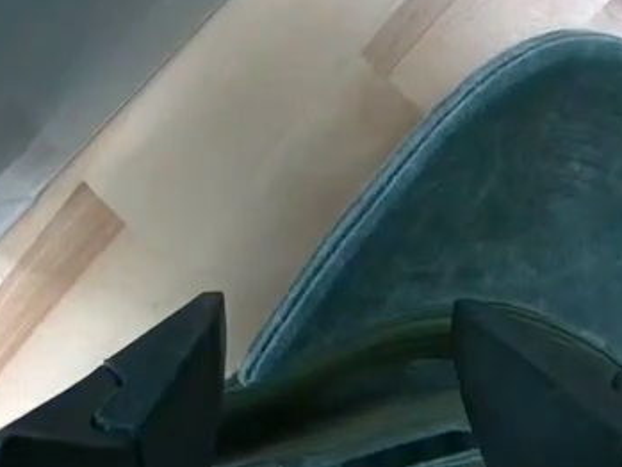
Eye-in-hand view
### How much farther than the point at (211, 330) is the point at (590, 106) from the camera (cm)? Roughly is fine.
6 centimeters

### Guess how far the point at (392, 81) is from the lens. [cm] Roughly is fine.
18 centimeters

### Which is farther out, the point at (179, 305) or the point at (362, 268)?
The point at (179, 305)

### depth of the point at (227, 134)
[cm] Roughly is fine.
19 centimeters

